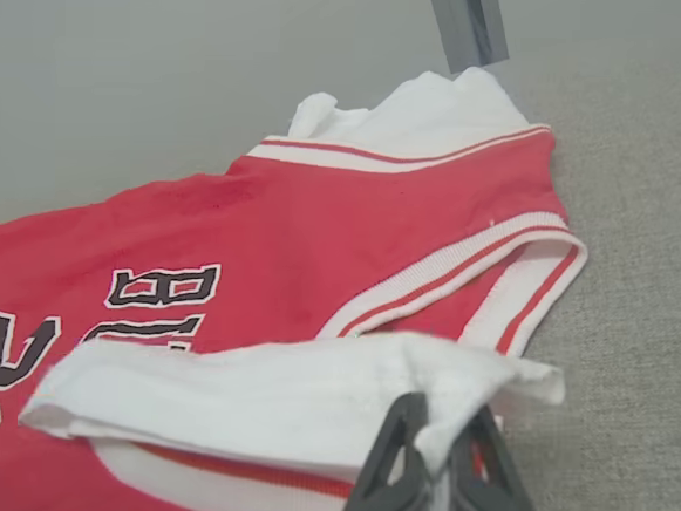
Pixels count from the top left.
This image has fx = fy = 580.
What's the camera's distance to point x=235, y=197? 28.8 centimeters or so.
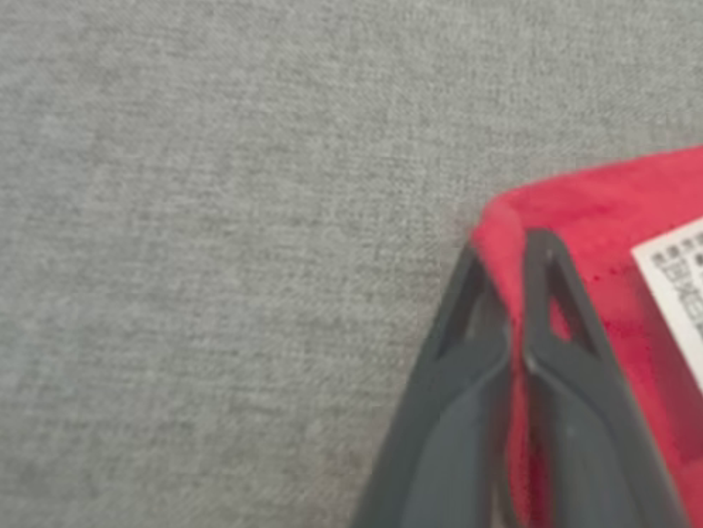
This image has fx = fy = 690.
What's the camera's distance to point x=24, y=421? 10.2 centimeters or so.
